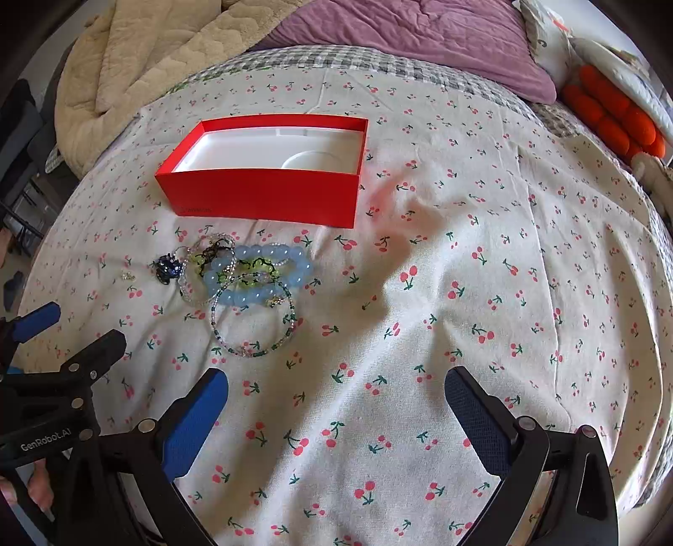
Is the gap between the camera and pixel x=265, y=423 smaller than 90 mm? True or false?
False
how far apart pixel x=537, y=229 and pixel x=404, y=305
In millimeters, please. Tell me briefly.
Taking depth into account, pixel x=537, y=229 and pixel x=404, y=305 are 199 mm apart.
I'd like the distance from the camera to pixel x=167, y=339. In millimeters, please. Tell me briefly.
The estimated depth of pixel x=167, y=339 from the camera is 165 mm.
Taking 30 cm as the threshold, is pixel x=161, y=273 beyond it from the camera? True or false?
False
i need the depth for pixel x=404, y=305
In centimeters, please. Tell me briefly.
The distance from the camera to pixel x=404, y=305 is 16.8 cm.
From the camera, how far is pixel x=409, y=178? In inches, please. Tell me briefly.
The camera sees pixel x=409, y=178 at a depth of 9.1 in.
